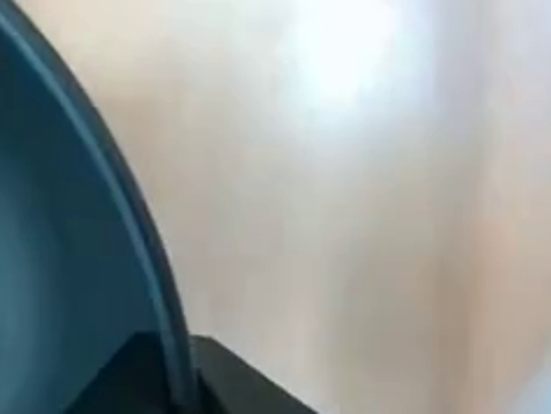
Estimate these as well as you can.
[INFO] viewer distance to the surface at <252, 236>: 194 millimeters
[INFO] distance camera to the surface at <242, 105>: 190 millimeters
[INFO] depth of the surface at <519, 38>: 194 millimeters
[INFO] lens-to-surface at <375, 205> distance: 196 millimeters
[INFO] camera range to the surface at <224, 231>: 194 millimeters
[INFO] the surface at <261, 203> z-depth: 194 millimeters
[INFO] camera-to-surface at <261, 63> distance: 190 millimeters
